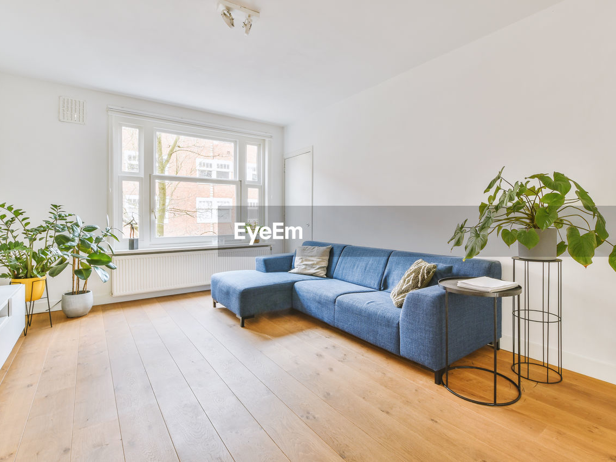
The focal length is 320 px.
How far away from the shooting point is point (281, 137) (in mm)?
5451

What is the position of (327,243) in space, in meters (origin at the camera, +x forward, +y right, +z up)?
(4.11, 0.26, -0.16)

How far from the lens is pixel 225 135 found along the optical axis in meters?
4.89

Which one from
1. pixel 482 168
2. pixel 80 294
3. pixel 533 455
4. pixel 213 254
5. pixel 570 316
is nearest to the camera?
pixel 533 455

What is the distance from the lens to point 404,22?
245cm

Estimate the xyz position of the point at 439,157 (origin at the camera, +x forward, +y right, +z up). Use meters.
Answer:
(2.98, 1.26, 0.70)

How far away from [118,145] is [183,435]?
3752 mm

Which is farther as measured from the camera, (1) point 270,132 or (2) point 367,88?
(1) point 270,132

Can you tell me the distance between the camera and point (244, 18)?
8.01 feet

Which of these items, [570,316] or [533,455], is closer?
[533,455]

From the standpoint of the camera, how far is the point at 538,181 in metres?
2.30

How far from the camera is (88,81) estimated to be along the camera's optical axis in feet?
12.1

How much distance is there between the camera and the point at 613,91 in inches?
76.8

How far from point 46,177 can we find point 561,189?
4.82 m

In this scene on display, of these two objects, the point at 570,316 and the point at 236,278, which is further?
the point at 236,278

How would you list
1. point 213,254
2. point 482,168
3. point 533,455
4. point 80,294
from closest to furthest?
point 533,455, point 482,168, point 80,294, point 213,254

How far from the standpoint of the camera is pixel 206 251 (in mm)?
4596

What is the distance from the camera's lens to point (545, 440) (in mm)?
1496

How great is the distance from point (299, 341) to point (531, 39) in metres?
3.04

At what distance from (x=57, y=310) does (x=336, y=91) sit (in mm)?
4198

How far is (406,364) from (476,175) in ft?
5.53

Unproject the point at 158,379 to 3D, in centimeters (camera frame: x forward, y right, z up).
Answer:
(219, -100, -101)

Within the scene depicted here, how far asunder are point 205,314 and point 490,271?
9.55ft
